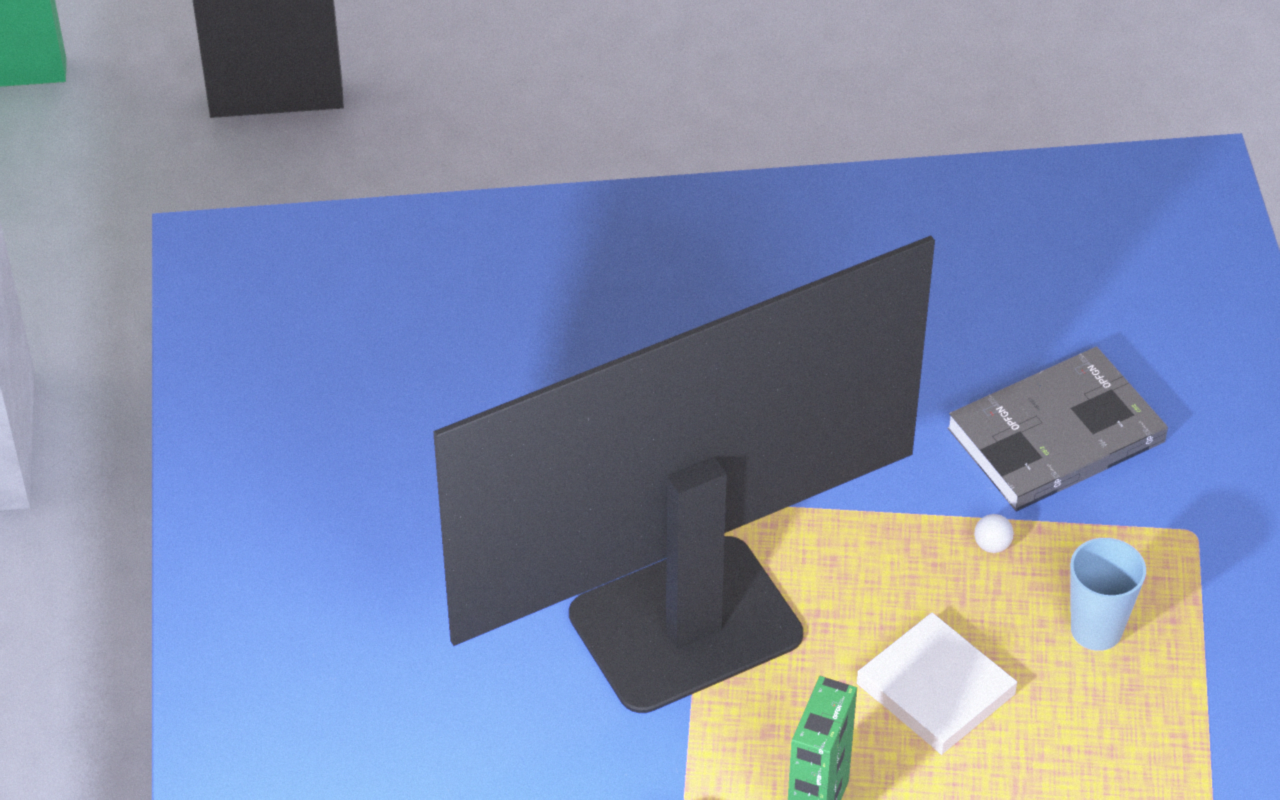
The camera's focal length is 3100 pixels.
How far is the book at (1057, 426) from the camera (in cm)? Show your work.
Actual size ≈ 21.0 cm
Opposite edges: (977, 464), (1135, 390)
Size in the image = √((1135 − 977)² + (464 − 390)²) = 174 px
Depth = focal length × actual size ÷ size in the image = 3100 × 21.0 ÷ 174 = 374.1 cm
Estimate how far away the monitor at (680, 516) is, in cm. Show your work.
Actual size ≈ 54.9 cm
Opposite edges: (447, 608), (915, 424)
Size in the image = √((915 − 447)² + (608 − 424)²) = 503 px
Depth = focal length × actual size ÷ size in the image = 3100 × 54.9 ÷ 503 = 338.3 cm
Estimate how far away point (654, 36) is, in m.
5.107
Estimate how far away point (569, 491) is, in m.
3.087
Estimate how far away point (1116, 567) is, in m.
3.331
